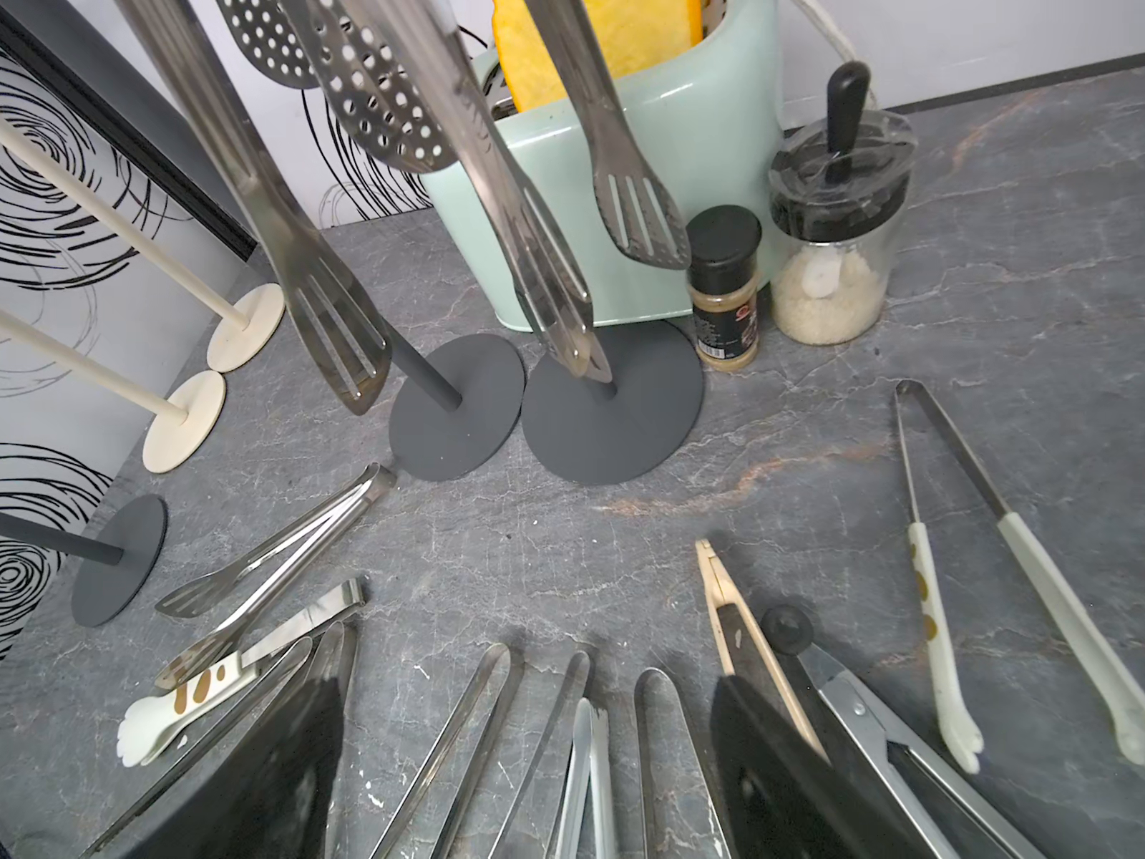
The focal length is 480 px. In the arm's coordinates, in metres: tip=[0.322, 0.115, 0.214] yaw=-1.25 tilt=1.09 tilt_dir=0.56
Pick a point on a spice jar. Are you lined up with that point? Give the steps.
Spice jar: at (726, 291)
Spot straight below the gripper: (684, 739)
Error right in the picture: about 0.068 m
Error up in the picture: about 0.199 m
Picture right, in the arm's axes = (cos(yaw), sin(yaw)) = (cos(-1.25), sin(-1.25)) = (0.315, -0.949)
Picture up, in the arm's axes = (-sin(yaw), cos(yaw)) = (0.949, 0.315)
Move = error right * picture right + error up * picture up = 0.068 * (0.315, -0.949) + 0.199 * (0.949, 0.315) = (0.210, -0.002) m
Target = tip + move = (0.322, 0.115) + (0.210, -0.002) = (0.532, 0.113) m
Distance to move = sqrt(0.210^2 + (-0.002)^2) = 0.210 m
Lined up (within 0.02 m)? 0.210 >= 0.02, so no
